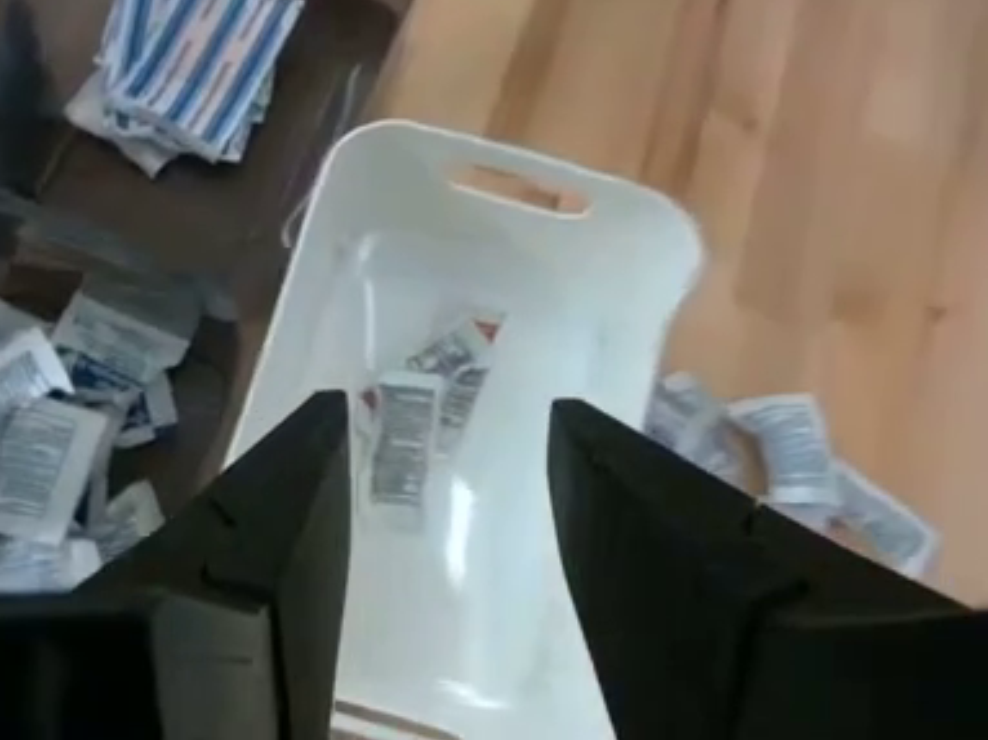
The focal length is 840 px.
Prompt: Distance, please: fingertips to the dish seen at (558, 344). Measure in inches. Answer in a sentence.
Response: The dish seen at (558, 344) sits 10.3 inches from the gripper's fingertips.

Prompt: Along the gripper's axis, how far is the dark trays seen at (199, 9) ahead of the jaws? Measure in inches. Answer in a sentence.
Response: Moving straight along its axis, the tool tip reaches the level of the dark trays seen at (199, 9) after 11.6 inches.

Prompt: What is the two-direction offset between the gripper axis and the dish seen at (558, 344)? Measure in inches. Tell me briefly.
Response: You'd move 2.5 inches right and 3.6 inches down.

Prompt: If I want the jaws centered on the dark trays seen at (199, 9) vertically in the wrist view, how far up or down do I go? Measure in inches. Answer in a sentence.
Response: In the wrist view, the vertical jog that puts the tool tip in line with the dark trays seen at (199, 9) is 1.8 inches up.

